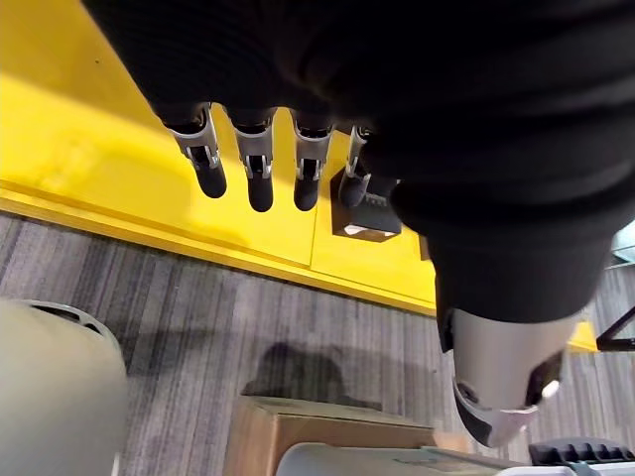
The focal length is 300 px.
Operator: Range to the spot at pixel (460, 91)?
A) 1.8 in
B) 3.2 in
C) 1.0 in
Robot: A
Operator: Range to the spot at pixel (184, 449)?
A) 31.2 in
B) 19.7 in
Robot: B
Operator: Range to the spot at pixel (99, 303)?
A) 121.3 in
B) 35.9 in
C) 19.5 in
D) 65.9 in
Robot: C
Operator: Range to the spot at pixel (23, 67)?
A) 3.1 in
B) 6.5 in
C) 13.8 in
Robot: C
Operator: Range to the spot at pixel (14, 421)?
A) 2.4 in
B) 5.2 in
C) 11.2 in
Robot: B
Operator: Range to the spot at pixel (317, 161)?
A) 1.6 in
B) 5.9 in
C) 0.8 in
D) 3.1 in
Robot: B
